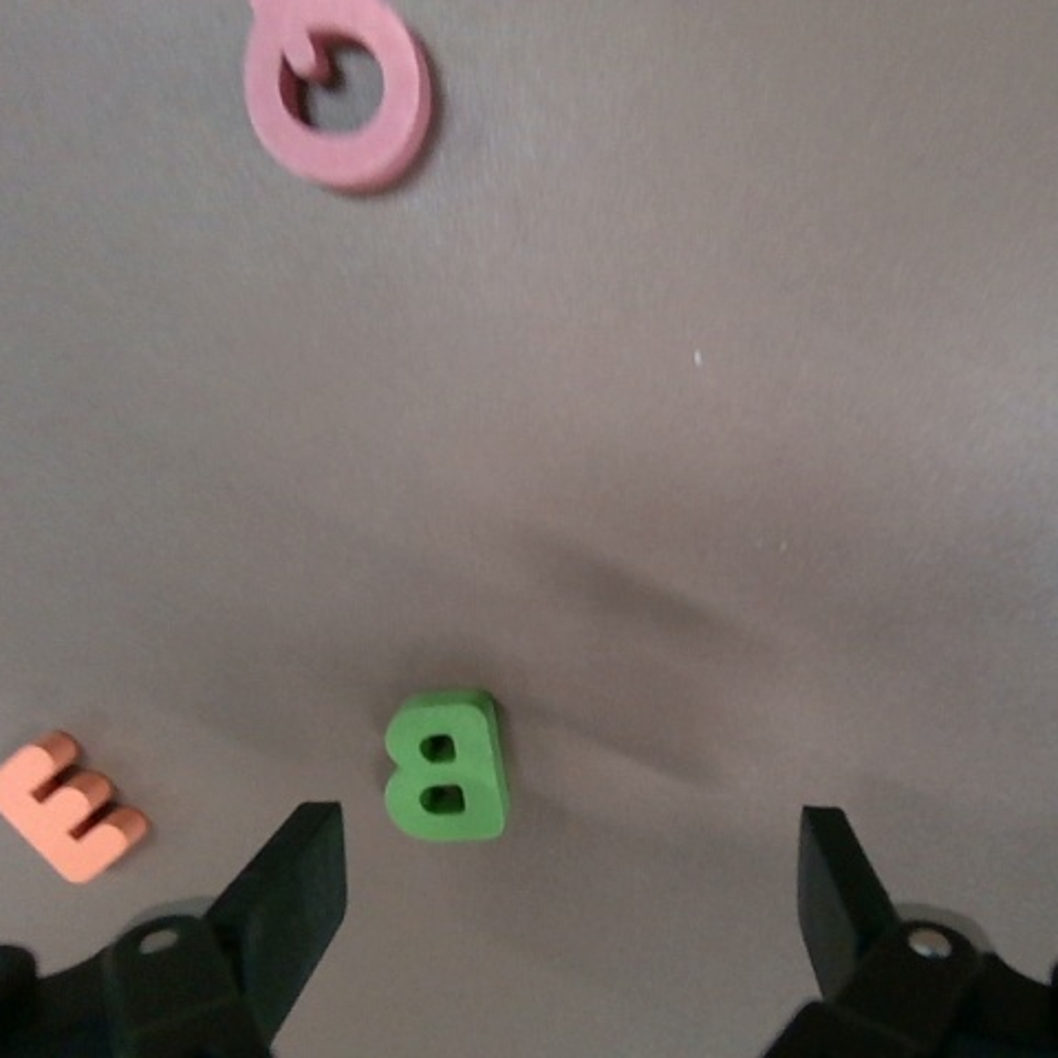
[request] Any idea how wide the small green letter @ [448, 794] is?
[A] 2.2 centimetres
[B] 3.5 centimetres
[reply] A
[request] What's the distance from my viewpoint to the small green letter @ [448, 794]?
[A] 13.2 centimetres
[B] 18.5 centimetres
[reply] B
